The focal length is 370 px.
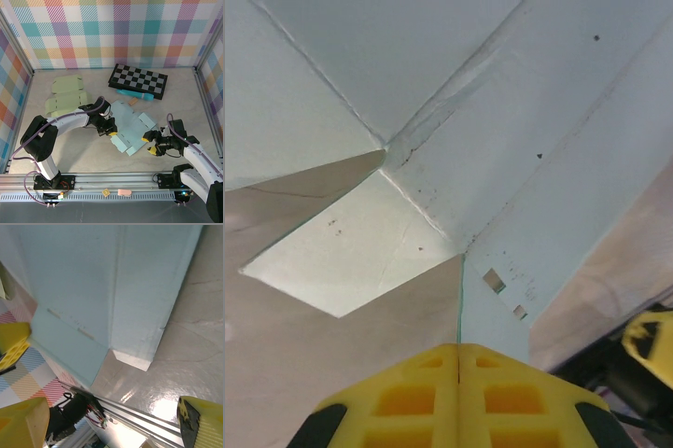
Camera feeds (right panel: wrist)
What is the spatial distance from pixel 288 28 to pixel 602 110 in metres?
0.145

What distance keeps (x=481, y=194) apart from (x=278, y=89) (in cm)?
8.7

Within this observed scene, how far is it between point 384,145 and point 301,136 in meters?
0.026

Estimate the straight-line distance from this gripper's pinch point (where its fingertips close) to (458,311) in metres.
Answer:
0.099

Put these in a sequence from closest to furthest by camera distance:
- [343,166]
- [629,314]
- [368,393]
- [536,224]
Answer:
[368,393] → [343,166] → [536,224] → [629,314]

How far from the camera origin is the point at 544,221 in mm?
193

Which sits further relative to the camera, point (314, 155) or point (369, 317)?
point (369, 317)

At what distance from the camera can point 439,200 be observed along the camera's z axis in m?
0.142

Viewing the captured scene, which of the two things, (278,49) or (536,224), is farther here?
(536,224)

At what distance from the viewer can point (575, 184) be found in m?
0.194

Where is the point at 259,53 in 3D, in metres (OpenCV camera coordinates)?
(-0.045, -0.040, 0.087)

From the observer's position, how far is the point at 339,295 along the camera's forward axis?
0.139 meters

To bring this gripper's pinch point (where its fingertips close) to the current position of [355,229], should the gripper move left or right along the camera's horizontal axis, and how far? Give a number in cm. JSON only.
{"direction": "left", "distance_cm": 3.5}

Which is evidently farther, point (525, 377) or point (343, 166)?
point (343, 166)

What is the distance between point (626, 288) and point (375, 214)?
11.73 inches

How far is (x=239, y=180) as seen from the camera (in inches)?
3.87

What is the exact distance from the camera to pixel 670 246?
1.192 feet

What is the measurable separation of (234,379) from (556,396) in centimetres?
11.7

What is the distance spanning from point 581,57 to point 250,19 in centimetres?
12.3

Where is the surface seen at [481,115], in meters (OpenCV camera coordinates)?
(0.012, -0.040, 0.134)

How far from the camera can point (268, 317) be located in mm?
124

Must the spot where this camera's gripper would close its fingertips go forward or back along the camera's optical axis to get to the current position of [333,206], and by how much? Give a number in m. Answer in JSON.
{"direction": "forward", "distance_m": 0.026}

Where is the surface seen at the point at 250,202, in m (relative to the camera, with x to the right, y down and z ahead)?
(-0.055, -0.006, 0.103)

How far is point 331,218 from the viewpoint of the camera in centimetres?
12.0

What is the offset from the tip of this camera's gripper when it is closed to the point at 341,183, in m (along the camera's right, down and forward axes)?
(-0.037, -0.048, 0.024)

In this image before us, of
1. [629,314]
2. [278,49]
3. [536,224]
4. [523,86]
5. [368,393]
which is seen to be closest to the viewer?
[368,393]

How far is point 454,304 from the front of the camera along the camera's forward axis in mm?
186
